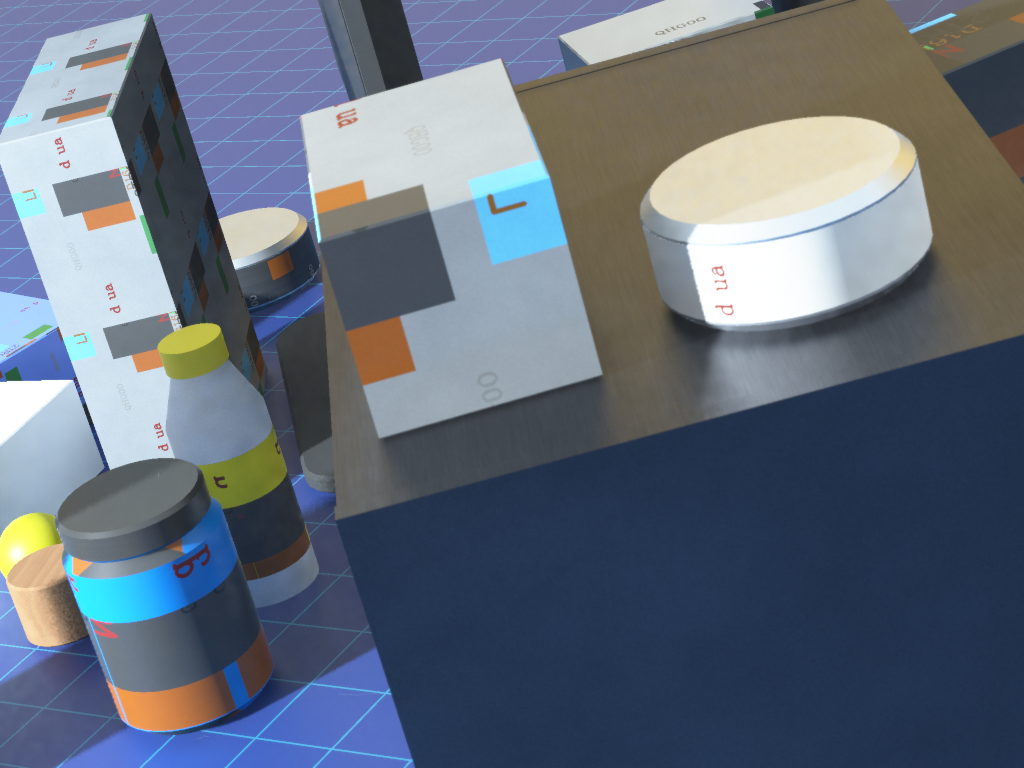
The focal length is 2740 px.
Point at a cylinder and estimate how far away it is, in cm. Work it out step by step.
Position in the image: (46, 599)
Edges: (31, 553), (58, 645)
Size in pixels = √((58 - 31)² + (645 - 553)²) = 96 px
True size ≈ 4.8 cm
Distance = focal length · true size / size in pixels = 2740 · 4.8 / 96 = 137.0 cm
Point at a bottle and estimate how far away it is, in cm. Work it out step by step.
Position in the image: (237, 461)
Edges: (184, 327), (279, 601)
Size in pixels = √((279 - 184)² + (601 - 327)²) = 290 px
True size ≈ 13.7 cm
Distance = focal length · true size / size in pixels = 2740 · 13.7 / 290 = 129.4 cm
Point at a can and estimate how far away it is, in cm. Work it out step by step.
Position in the image: (787, 223)
Edges: (651, 258), (923, 190)
Size in pixels = √((923 - 651)² + (258 - 190)²) = 280 px
True size ≈ 8.3 cm
Distance = focal length · true size / size in pixels = 2740 · 8.3 / 280 = 81.2 cm
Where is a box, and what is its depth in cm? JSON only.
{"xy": [121, 225], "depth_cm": 131.7}
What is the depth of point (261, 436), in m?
1.257
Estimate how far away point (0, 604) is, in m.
1.354
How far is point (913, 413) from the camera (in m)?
0.771
